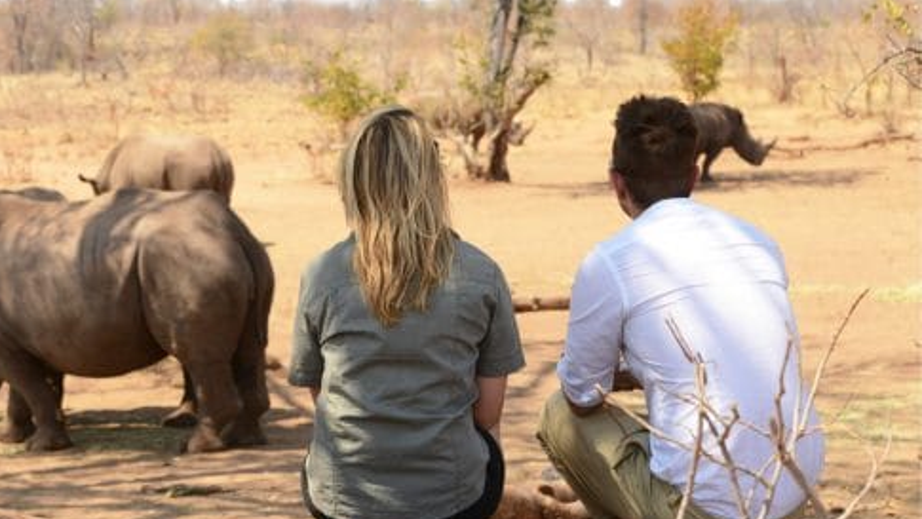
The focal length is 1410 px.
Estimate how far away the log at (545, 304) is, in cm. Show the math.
Opposite edges: (513, 305), (569, 302)
Actual span ≈ 33.8 cm
Span in pixels = √((569 − 513)² + (305 − 302)²) = 56 px
Depth = focal length × actual span / span in pixels = 1410 × 33.8 / 56 = 851.0 cm
